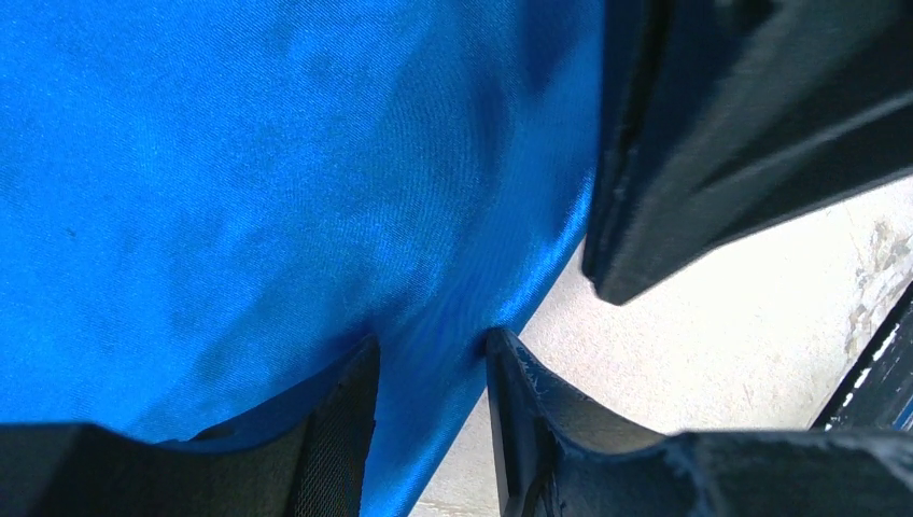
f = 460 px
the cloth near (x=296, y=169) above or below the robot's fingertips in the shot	above
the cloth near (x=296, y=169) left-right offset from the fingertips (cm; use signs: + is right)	-4
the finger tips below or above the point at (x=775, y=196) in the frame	below
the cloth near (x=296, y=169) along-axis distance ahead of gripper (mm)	24
